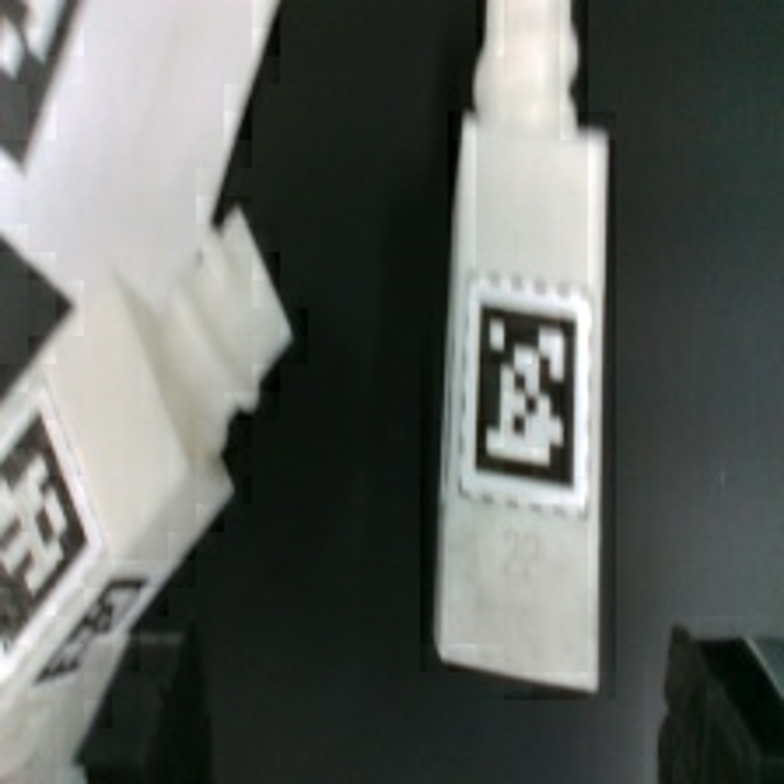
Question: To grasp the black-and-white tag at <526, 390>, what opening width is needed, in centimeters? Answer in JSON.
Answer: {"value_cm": 2.5}

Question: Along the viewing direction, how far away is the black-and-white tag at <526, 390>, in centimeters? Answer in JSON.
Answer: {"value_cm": 11.3}

